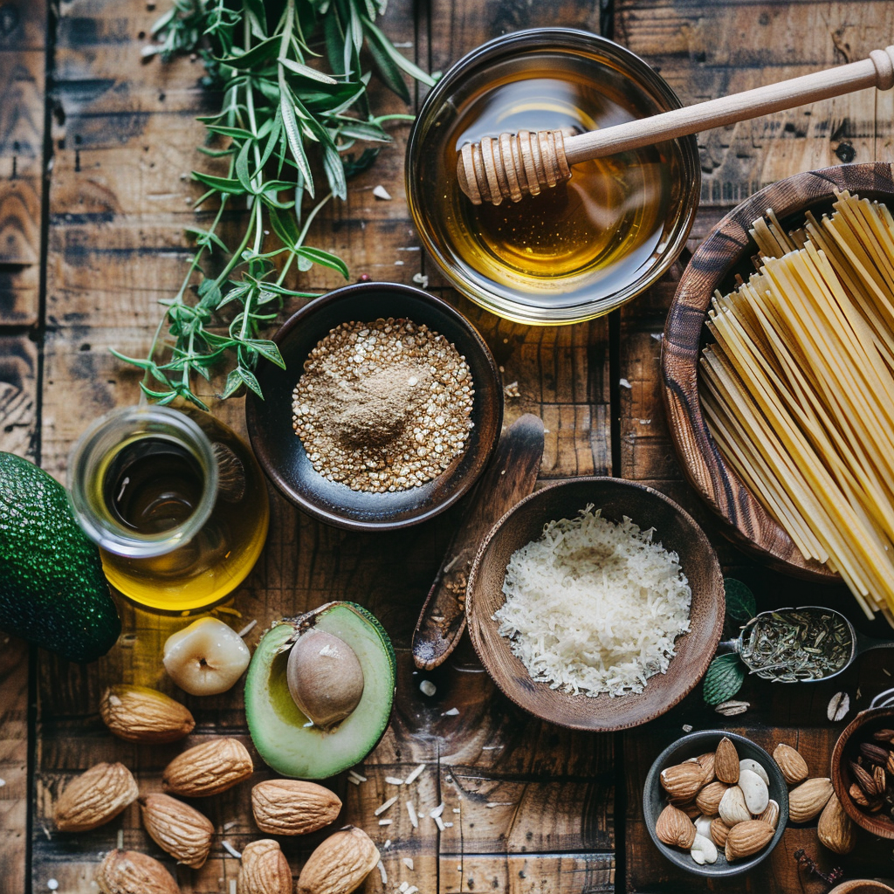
For the glass bowl of honey located at x=573, y=216, the width is 159 millimetres.
The real width of the halved avocado located at x=286, y=716 is roughly 78 millimetres.
The width of the dark ceramic bowl located at x=291, y=447 is 135 millimetres.
